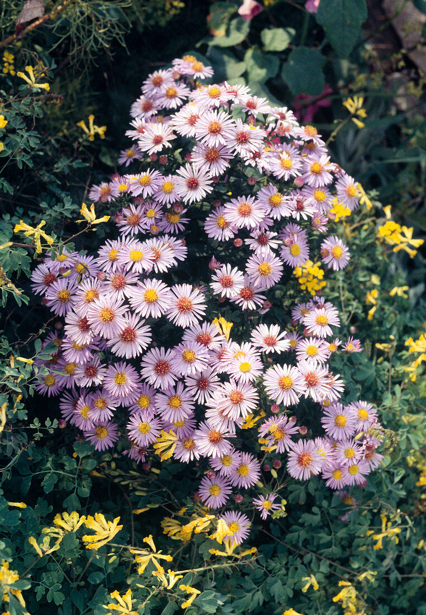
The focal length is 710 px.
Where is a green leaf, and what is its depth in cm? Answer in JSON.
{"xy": [304, 71], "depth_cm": 70.2}
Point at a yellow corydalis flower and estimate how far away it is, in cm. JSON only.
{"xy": [100, 530], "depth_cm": 43.5}
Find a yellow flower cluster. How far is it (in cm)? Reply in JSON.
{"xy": [384, 533], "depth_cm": 53.0}
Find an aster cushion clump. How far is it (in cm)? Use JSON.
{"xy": [168, 318], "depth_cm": 46.6}
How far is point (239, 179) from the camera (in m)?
0.516
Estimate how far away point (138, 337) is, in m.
0.471
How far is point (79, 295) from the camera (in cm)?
48.0
